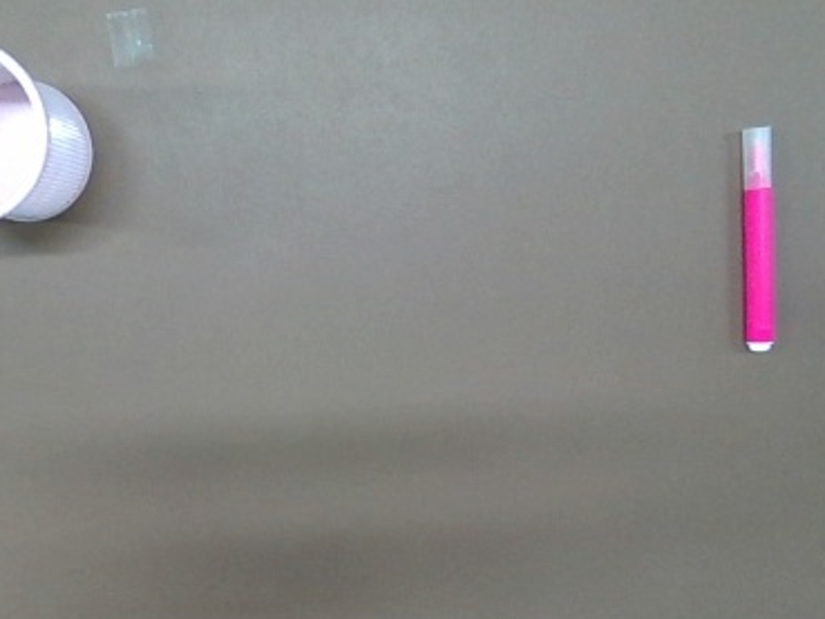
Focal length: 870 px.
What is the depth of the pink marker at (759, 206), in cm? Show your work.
Real size ≈ 13.2 cm
Edge pixels: (759, 128), (759, 351)
Size in the image = 351 − 128 = 223 px
Distance from the camera = focal length × real size ÷ size in the image = 870 × 13.2 ÷ 223 = 51.5 cm
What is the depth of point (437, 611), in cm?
56.6
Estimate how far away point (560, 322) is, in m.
0.529
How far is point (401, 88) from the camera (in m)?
0.505
